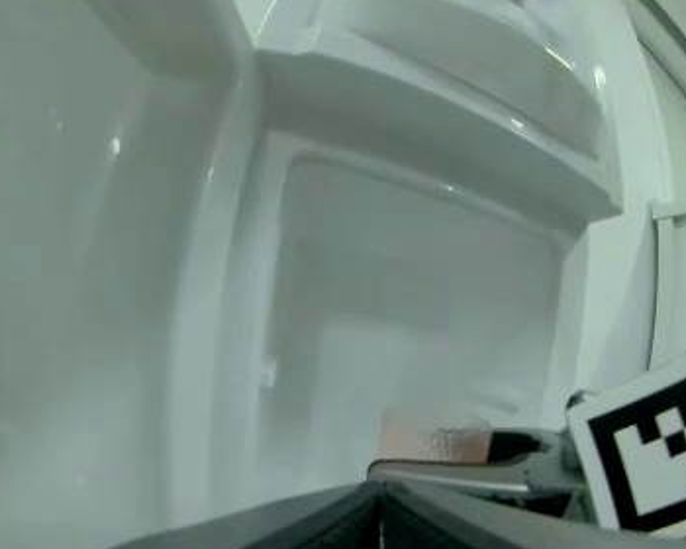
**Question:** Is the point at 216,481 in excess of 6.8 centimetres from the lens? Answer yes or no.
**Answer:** Yes.

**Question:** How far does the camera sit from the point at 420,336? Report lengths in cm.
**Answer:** Roughly 34.6 centimetres.

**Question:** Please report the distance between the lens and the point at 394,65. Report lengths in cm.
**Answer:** Roughly 14.8 centimetres.

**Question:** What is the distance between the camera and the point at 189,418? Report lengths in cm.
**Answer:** Roughly 12.0 centimetres.

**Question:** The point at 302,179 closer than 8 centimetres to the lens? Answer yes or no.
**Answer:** No.

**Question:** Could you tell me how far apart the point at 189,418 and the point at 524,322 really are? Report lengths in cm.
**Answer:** Roughly 27.4 centimetres.

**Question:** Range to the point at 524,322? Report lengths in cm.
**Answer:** Roughly 24.4 centimetres.

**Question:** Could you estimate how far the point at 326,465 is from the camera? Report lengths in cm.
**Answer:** Roughly 30.4 centimetres.

